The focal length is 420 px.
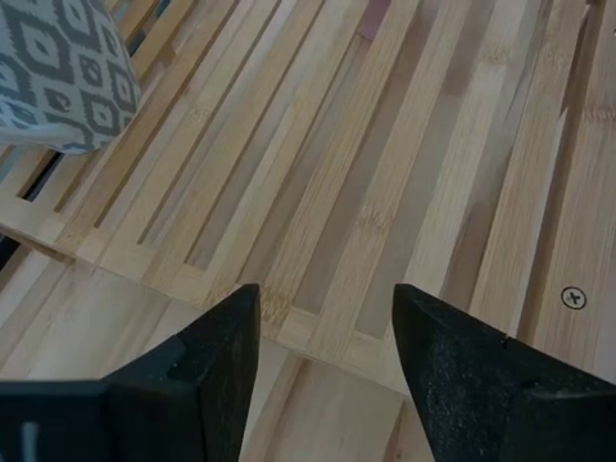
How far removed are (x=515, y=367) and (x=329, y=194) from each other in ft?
0.437

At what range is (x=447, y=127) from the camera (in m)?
0.199

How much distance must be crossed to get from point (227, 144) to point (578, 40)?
0.606ft

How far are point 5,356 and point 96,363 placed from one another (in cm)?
9.3

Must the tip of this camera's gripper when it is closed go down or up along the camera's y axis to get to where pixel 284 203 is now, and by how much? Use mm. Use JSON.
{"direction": "up", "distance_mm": 33}

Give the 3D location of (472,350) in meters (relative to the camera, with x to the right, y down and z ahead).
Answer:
(0.028, 0.020, 0.070)

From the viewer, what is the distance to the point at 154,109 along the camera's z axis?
226 mm

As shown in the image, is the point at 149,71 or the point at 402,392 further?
the point at 149,71

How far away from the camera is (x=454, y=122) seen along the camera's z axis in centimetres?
19.8

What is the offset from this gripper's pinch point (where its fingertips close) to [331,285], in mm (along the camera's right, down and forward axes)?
(3, 3, 63)

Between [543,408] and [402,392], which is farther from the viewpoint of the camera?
[402,392]

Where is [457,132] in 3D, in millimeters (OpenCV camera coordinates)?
(69, -45, 194)

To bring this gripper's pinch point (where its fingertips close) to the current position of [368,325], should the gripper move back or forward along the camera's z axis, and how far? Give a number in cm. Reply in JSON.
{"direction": "forward", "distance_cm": 5.5}

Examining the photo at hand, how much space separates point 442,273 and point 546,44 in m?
0.135

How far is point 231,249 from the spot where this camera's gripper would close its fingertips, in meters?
0.086

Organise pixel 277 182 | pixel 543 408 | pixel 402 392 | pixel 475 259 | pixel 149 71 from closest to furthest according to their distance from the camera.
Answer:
1. pixel 543 408
2. pixel 402 392
3. pixel 475 259
4. pixel 277 182
5. pixel 149 71

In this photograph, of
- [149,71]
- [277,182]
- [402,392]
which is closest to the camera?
[402,392]

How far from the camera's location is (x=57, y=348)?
359 millimetres

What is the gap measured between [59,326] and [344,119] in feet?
1.065

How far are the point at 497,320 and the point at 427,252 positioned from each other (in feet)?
0.120

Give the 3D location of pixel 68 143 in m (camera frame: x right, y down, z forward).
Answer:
(-0.120, -0.044, 0.204)

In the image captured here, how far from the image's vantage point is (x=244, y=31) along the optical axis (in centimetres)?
24.2

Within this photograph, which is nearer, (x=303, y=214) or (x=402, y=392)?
(x=402, y=392)

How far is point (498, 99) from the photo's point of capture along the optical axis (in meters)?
0.199

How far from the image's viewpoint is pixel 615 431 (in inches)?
1.68

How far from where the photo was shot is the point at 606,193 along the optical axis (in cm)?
17.6

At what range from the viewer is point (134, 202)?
20.1 cm
